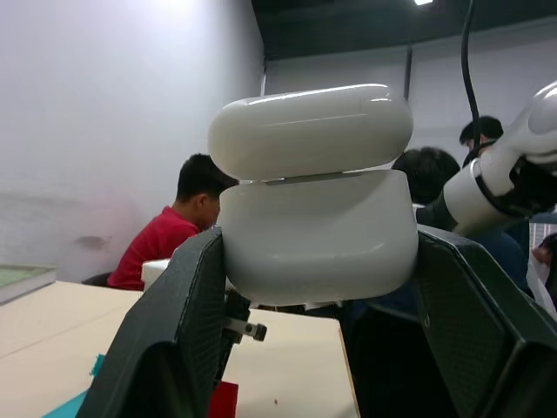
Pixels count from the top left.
Give a pixel on the case, and its distance along the optical axis in m.
(318, 223), 0.089 meters
How far is pixel (246, 296) from me, looking through this camera, in m?
About 0.093 meters.
How far from pixel (167, 284) is pixel (348, 382), in m?
About 0.434 meters.
